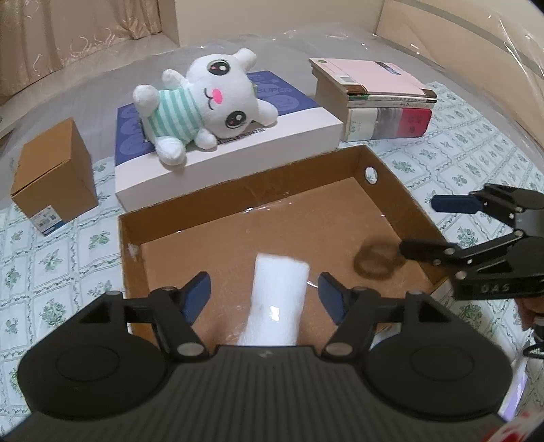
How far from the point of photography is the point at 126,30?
3.789 feet

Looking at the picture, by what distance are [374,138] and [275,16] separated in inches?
37.67

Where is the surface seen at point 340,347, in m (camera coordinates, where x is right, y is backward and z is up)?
(0.020, -0.060, -0.036)

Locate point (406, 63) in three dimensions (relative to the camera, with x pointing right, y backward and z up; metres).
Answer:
(0.634, -0.861, 0.683)

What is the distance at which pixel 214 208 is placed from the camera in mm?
310

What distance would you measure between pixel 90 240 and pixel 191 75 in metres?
0.268

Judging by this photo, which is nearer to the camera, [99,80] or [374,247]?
[374,247]

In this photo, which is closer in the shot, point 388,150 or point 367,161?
point 367,161

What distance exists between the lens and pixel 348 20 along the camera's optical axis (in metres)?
1.089

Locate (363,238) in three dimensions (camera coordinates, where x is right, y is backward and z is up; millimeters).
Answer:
(128, -314, -31)

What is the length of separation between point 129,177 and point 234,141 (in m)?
0.153

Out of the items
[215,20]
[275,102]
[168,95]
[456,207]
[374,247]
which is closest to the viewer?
[456,207]

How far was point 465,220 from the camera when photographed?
0.330m

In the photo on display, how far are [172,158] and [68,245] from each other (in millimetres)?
216

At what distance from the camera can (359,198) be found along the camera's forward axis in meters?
0.355

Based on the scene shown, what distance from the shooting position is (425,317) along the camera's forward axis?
76mm

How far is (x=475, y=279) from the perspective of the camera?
0.351 ft

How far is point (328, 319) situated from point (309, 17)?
137.2 centimetres

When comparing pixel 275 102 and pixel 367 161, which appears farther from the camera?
pixel 275 102

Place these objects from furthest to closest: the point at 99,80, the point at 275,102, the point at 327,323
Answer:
the point at 99,80 > the point at 275,102 > the point at 327,323

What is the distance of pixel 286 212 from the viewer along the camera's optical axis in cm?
33.7

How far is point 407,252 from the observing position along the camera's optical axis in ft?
0.580

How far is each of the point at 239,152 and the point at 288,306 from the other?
207 mm
